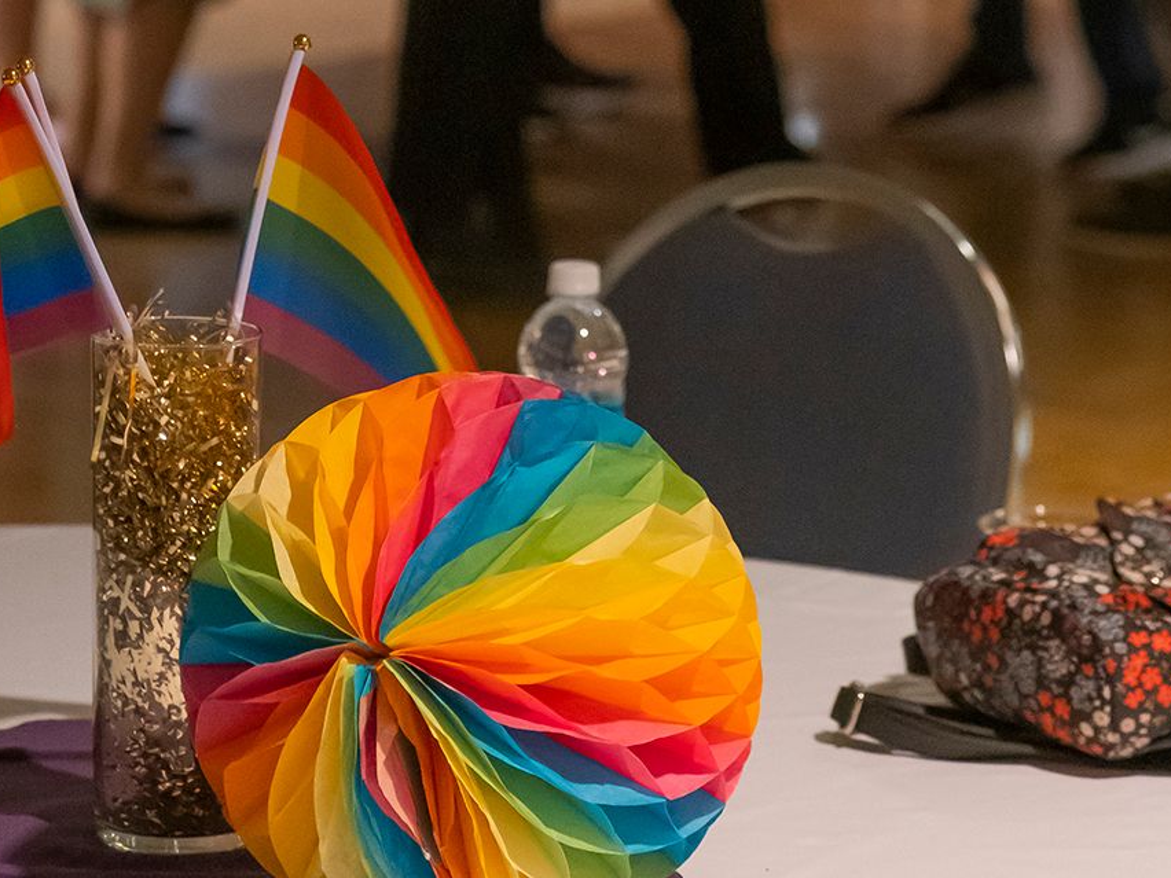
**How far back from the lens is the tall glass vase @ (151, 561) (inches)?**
54.2in

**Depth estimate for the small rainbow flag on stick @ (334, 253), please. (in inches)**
59.1in

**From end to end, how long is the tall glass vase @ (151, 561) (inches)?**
9.5in

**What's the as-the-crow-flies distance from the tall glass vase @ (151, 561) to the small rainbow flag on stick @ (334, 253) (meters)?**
0.207m

